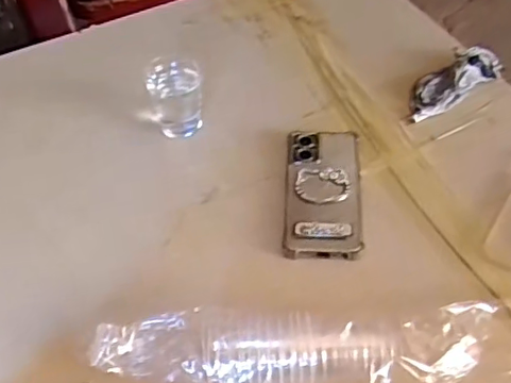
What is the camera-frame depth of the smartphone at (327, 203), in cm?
61.8
